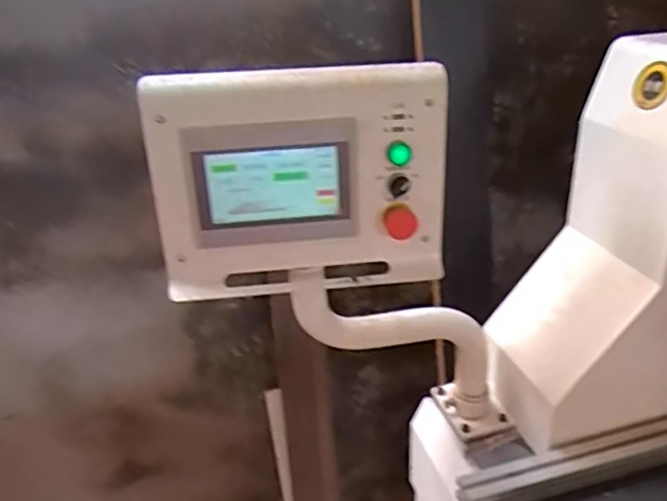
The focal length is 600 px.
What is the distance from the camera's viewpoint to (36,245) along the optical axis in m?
1.146

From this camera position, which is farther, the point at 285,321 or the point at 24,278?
the point at 285,321

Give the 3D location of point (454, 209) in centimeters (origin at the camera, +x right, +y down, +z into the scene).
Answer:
(23.9, -8.2, 118.3)

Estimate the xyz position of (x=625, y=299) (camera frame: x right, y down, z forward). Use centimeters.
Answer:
(39.6, 6.7, 81.6)

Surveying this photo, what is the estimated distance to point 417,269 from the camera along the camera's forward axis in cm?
79.3

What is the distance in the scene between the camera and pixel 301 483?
1.492 meters

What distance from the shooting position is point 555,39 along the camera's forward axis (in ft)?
4.218

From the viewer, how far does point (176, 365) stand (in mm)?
1421

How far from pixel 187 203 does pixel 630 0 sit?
1.093 m

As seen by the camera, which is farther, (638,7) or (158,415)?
(158,415)

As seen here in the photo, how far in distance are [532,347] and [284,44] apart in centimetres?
69.7

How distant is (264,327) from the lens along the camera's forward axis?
1.368m

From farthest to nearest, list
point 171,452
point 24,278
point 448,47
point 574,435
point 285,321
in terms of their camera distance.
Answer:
point 171,452 → point 285,321 → point 24,278 → point 448,47 → point 574,435

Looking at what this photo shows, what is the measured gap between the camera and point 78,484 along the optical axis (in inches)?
59.37

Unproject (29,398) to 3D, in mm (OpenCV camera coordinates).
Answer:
(-695, 339, 1373)

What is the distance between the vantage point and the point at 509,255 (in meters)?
1.494

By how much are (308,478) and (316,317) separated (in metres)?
0.777

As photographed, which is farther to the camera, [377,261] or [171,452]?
[171,452]

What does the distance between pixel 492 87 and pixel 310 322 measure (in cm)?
72.1

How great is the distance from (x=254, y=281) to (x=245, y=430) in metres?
0.855

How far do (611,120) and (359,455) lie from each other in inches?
48.25

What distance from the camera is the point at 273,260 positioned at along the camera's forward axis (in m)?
0.779

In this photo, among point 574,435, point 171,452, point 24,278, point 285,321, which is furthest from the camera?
point 171,452
